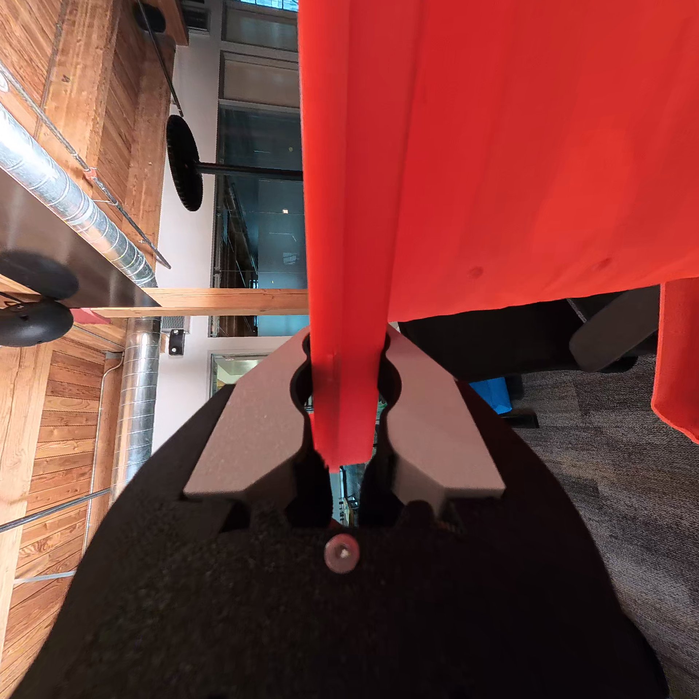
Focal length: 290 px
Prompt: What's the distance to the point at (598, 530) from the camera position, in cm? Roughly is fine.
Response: 139 cm

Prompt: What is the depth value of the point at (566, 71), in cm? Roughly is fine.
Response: 12 cm

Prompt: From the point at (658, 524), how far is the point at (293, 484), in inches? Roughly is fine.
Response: 69 in

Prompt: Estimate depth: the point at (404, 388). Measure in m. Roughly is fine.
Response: 0.09 m

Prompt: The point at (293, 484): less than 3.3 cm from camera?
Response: nope

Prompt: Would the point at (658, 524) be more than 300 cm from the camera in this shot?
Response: nope

